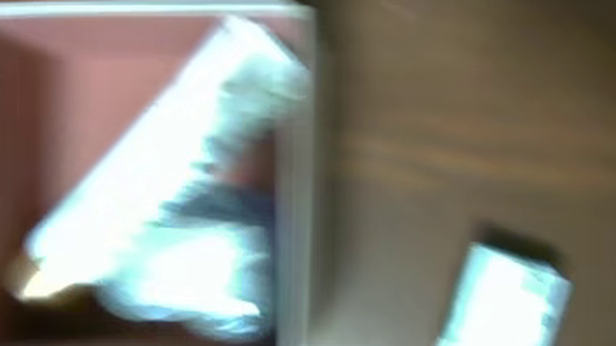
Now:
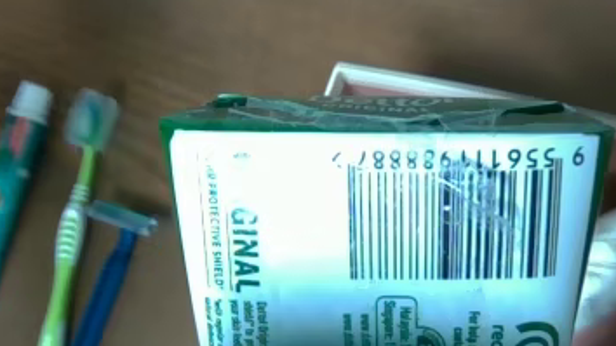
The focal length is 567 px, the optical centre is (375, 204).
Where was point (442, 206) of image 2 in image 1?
out of view
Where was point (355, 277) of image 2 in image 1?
out of view
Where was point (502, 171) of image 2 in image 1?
out of view
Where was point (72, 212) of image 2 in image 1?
out of view
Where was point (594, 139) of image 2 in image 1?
moved
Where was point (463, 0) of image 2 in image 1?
out of view
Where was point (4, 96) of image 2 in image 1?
out of view
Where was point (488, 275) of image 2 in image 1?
out of view
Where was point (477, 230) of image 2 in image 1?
out of view
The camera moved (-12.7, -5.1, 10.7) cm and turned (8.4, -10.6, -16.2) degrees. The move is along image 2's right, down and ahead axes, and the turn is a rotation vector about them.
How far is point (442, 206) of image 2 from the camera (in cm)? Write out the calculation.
Match in image 1: out of view, so can't triangulate
Estimated depth ≈ 6.4 cm
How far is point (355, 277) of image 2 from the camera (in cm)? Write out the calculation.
Match in image 1: out of view, so can't triangulate
Estimated depth ≈ 6.8 cm
